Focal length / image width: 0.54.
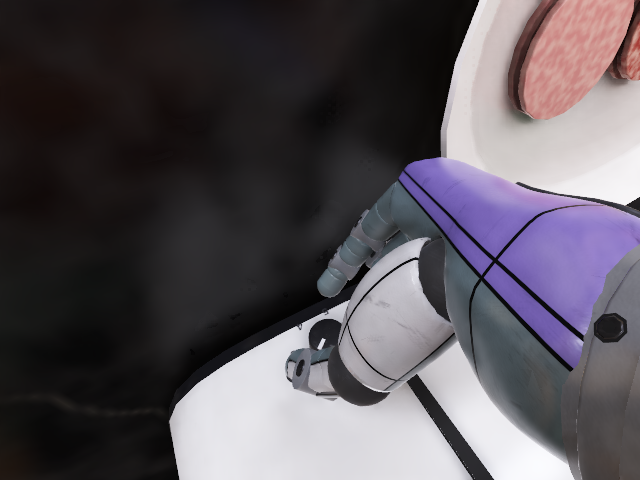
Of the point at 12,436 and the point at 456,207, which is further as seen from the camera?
the point at 12,436

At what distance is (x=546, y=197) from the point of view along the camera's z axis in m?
0.075

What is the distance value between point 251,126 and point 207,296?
0.100m

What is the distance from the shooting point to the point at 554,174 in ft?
0.857

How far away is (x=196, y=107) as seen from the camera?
0.139 m

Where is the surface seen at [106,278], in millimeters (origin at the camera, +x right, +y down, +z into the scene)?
(-100, 18, 167)

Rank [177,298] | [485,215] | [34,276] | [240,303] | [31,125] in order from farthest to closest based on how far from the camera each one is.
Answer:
1. [240,303]
2. [177,298]
3. [34,276]
4. [31,125]
5. [485,215]

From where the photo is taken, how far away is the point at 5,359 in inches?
6.65

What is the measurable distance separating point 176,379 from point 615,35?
12.87 inches

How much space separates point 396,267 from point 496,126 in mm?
159

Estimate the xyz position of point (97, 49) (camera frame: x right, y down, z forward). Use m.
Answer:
(-0.072, -0.062, 0.116)

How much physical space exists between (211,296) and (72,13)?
139mm

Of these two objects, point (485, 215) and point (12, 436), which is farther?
point (12, 436)

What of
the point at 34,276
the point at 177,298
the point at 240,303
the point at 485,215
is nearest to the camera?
the point at 485,215

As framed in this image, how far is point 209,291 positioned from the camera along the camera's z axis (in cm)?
20.0

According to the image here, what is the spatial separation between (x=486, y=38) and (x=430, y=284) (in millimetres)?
135

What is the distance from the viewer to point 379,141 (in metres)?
0.189

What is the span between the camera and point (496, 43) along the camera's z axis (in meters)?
0.168

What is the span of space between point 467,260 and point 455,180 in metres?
0.035

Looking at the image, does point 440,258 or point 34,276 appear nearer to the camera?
point 440,258

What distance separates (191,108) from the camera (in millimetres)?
139

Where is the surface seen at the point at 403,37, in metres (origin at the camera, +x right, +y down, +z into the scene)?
(0.038, -0.091, 0.160)

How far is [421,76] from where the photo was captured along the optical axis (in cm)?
17.6
